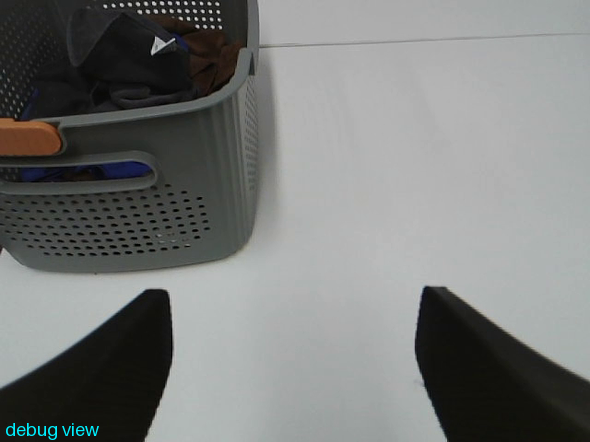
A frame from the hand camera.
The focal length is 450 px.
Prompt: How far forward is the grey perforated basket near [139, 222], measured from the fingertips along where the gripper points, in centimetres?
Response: Around 24.9 cm

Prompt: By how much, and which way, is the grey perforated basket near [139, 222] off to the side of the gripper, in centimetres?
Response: 12.4 cm left

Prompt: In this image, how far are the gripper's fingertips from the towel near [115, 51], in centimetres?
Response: Around 38.8 cm

